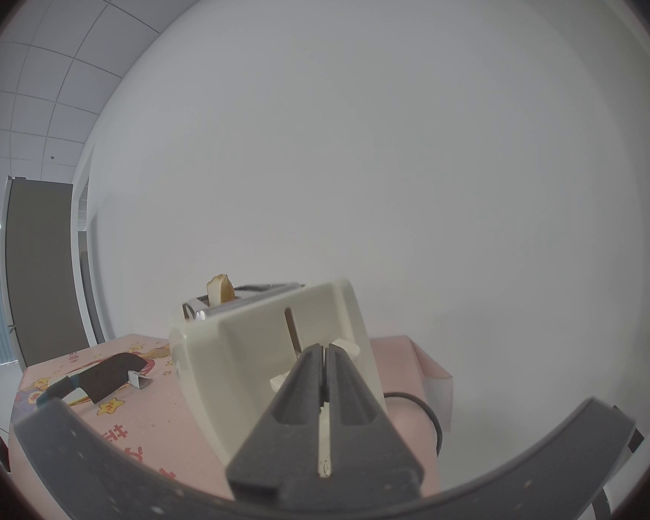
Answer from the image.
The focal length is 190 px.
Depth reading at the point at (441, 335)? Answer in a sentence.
Relative to the camera, the point at (441, 335) sits at a depth of 30.8 cm.
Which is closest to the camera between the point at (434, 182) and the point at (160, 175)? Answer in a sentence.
Between the point at (434, 182) and the point at (160, 175), the lens is nearest to the point at (434, 182).
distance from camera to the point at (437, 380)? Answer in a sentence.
The point at (437, 380) lies at roughly 32.0 cm from the camera.
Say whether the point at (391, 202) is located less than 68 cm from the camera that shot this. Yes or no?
Yes
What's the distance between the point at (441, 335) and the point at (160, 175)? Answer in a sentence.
The real-world distance between the point at (441, 335) and the point at (160, 175) is approximately 90.1 cm.
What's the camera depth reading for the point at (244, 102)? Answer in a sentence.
In camera coordinates, the point at (244, 102) has a depth of 36.4 cm.
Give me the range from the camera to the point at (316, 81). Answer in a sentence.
Seen from the camera, the point at (316, 81) lies at a depth of 30.9 cm.
